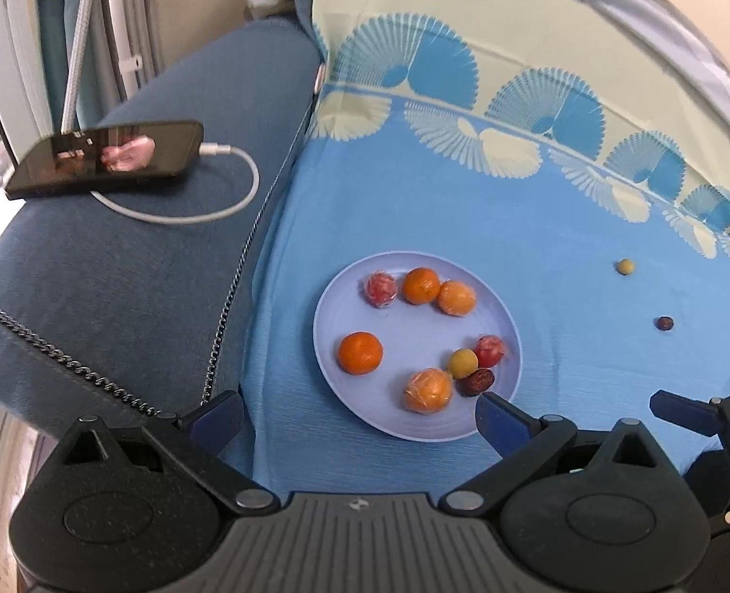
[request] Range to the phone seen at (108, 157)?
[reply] About 189 millimetres
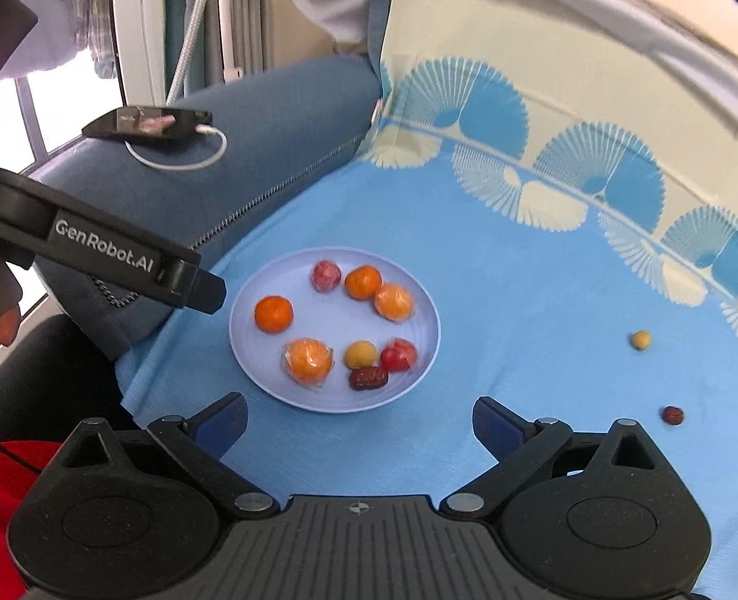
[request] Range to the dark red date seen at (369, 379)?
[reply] About 298 millimetres
